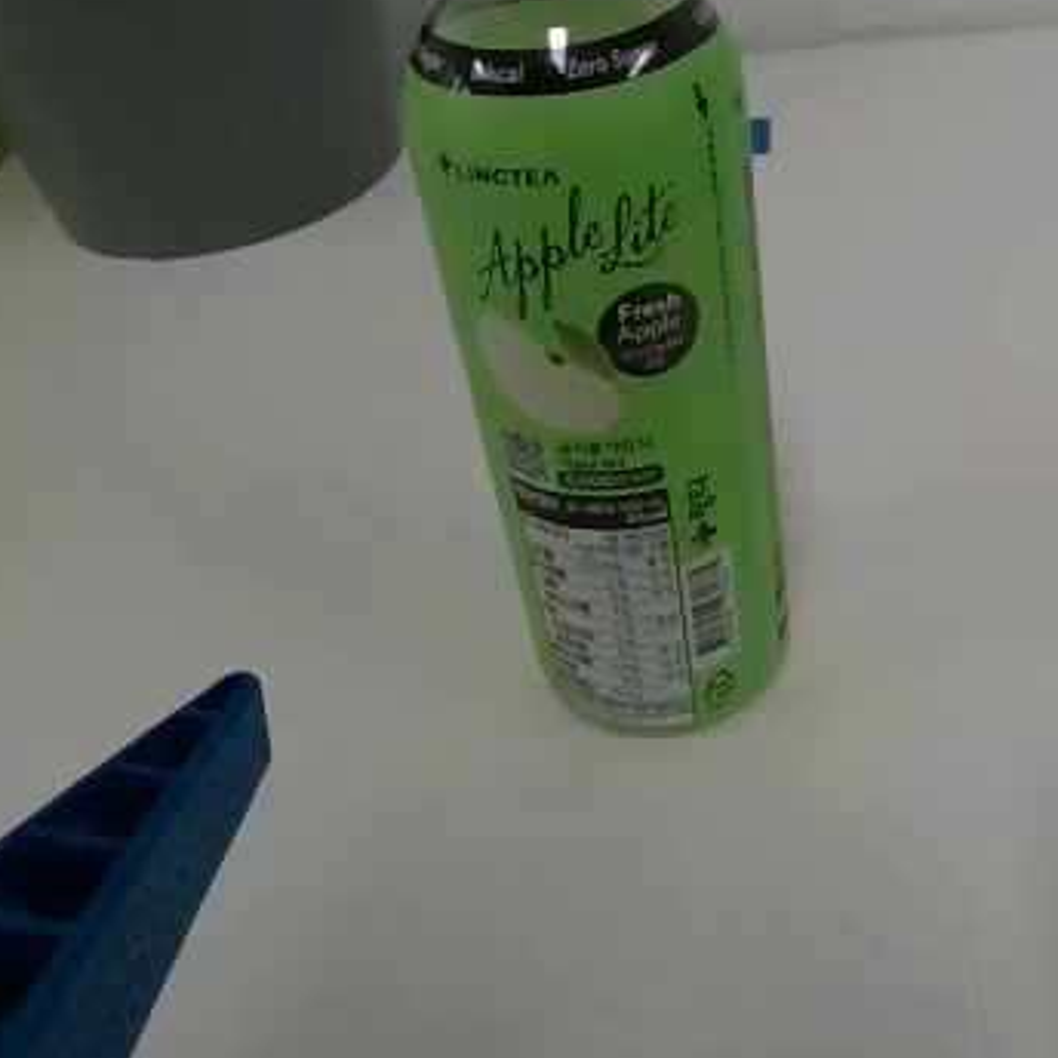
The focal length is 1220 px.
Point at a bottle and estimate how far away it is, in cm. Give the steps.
Pixel: (601, 284)
Endpoints: (440, 277), (753, 215)
Apparent size = sqrt((753 - 440)^2 + (277 - 215)^2) = 319 px
True size: about 5.8 cm
Distance from the camera = focal length * true size / apparent size = 1220 * 5.8 / 319 = 22.2 cm
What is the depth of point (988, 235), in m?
0.454
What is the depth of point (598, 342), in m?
0.213
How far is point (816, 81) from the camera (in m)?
0.590
